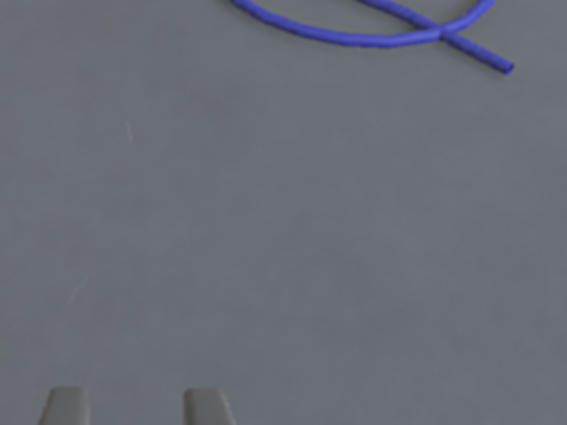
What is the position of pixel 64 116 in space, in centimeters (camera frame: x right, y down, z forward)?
(-6.1, -2.7, 28.0)

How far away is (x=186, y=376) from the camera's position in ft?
0.748

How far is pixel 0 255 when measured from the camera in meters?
0.246

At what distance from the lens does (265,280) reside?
249mm

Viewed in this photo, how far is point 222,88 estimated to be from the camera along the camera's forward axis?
0.293m

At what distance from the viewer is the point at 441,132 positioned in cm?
28.8

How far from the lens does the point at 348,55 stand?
0.307m

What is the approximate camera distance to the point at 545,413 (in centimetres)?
23.1

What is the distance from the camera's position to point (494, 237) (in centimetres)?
26.4

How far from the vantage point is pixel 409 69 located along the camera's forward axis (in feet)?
0.999
